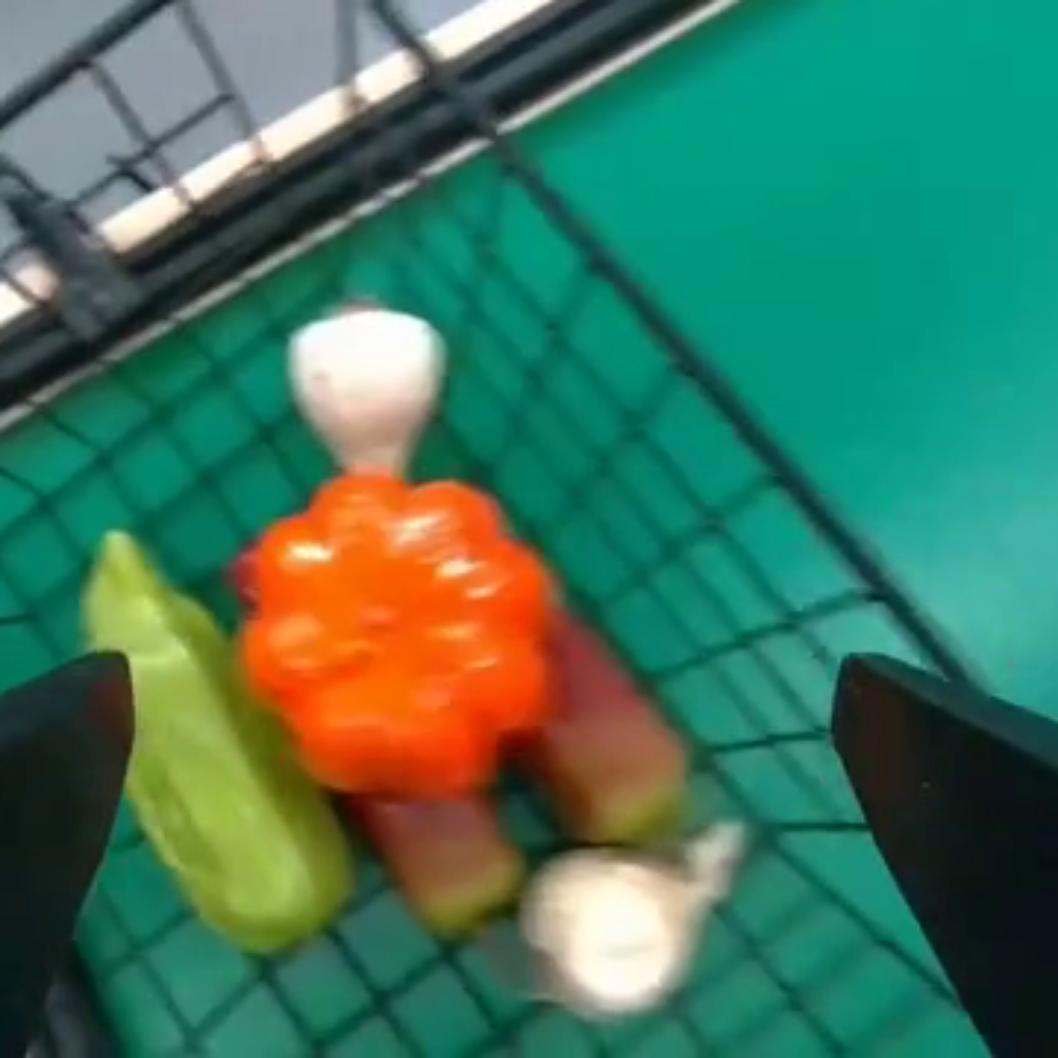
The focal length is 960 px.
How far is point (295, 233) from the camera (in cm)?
33.6
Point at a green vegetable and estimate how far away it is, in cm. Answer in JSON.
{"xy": [207, 747], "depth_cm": 26.7}
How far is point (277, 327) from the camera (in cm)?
33.3
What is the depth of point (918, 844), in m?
0.093
